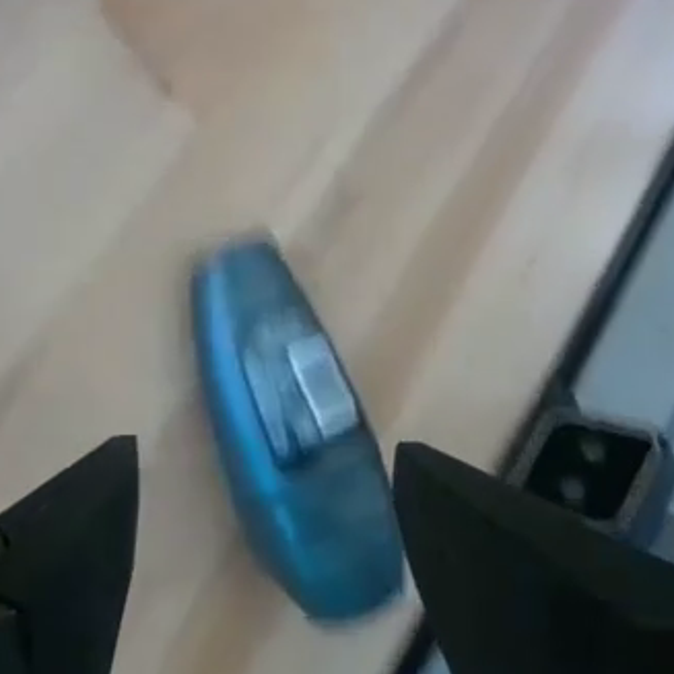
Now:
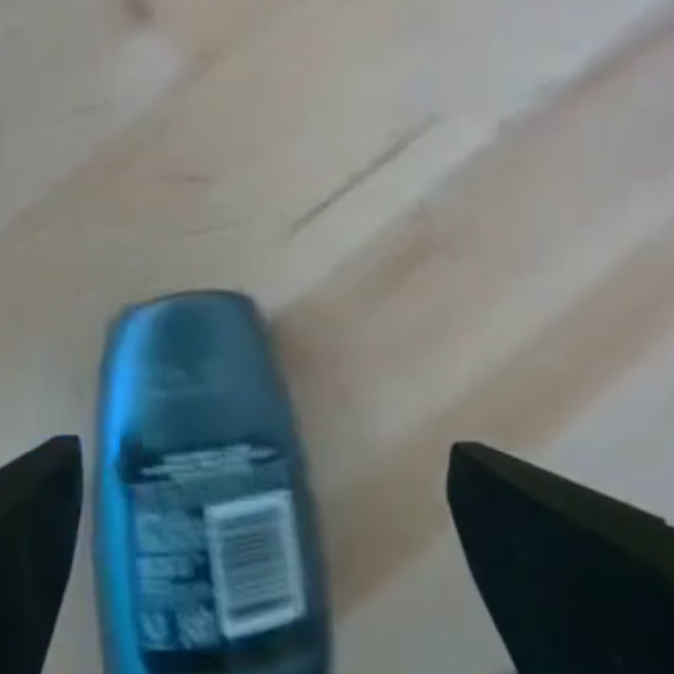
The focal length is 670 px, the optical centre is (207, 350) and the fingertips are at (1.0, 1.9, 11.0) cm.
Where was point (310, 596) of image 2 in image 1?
[356, 405]
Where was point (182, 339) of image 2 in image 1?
[244, 272]
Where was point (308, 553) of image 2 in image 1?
[344, 381]
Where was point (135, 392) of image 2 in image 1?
[227, 304]
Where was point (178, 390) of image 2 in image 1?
[249, 299]
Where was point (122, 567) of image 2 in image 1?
[244, 406]
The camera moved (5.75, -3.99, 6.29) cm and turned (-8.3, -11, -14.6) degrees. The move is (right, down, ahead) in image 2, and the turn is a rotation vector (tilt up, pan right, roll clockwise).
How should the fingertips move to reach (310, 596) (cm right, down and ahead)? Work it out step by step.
Same point in image 1: (356, 405)
Lens distortion: small
Without the rotation = (356, 405) rotated by (8.3, 11, 14.6) degrees = (489, 364)
Disparity in y = 364 − 596 = -232 px
Pixels from centre = 364 − 350 = 14 px
Depth = (focal length × move down − pixels from centre × move ahead) ÷ disparity = (670 × (-3.99) − 14 × 6.29) ÷ (-232) = (-2673.3 − 88.06) ÷ (-232) = -2761.36 ÷ (-232) = 11.9 cm
Right of the camera = (x − centre x) × depth ÷ focal length = (310 − 207) × 11.9 ÷ 670 = 1.8 cm
Down from the camera = (y − centre y) × depth ÷ focal length = (596 − 350) × 11.9 ÷ 670 = 4.4 cm
From the fingertips = (right, down, depth) − fingertips = (1.8, 4.4, 11.9) − (1.0, 1.9, 11.0) = (0.8, 2.5, 0.9) cm
Would the fingertips close on that exact spot? no
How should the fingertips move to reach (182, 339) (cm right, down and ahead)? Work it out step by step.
Same point in image 1: (244, 272)
Lens distortion: small
Without the rotation = (244, 272) rotated by (8.3, 11, 14.6) degrees = (410, 197)
Disparity in x = 410 − 182 = 228 px
Pixels from centre = 410 − 207 = 203 px
Depth = (focal length × move right − pixels from centre × move ahead) ÷ disparity = (670 × 5.75 − 203 × 6.29) ÷ 228 = (3852.5 − 1276.87) ÷ 228 = 2575.63 ÷ 228 = 11.3 cm
Right of the camera = (x − centre x) × depth ÷ focal length = (182 − 207) × 11.3 ÷ 670 = -0.4 cm
Down from the camera = (y − centre y) × depth ÷ focal length = (339 − 350) × 11.3 ÷ 670 = -0.2 cm
From the fingertips = (right, down, depth) − fingertips = (-0.4, -0.2, 11.3) − (1.0, 1.9, 11.0) = (-1.4, -2.1, 0.3) cm
Would the fingertips close on that exact spot? no
